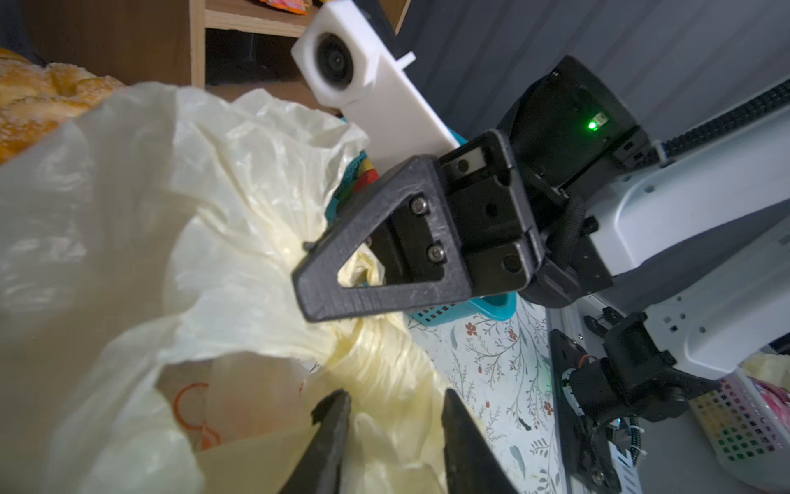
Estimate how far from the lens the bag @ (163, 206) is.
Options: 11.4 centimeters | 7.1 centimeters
7.1 centimeters

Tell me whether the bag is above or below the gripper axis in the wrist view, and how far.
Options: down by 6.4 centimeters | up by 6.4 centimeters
up by 6.4 centimeters

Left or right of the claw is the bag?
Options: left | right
left

